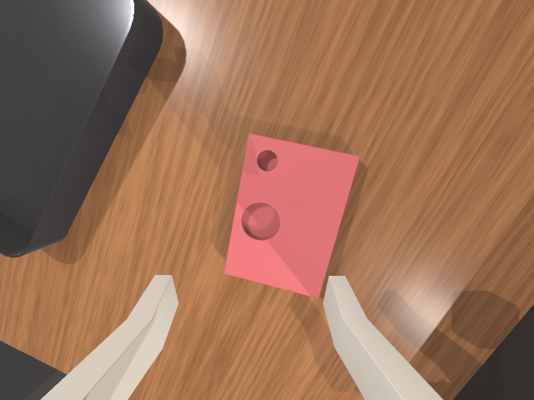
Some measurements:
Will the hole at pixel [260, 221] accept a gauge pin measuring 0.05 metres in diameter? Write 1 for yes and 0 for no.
0

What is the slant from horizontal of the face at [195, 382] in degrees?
Roughly 0°.

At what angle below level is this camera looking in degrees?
Roughly 76°.

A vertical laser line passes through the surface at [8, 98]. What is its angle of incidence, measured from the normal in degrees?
Roughly 0°.

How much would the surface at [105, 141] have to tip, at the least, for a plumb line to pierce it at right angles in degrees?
Roughly 90°.

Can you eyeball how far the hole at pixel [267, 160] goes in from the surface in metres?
Roughly 0.01 metres.

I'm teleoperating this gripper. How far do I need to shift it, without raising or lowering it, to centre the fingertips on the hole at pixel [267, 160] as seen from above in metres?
Roughly 0.06 metres.

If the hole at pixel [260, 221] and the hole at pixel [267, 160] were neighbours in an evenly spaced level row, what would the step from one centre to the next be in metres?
Roughly 0.05 metres.

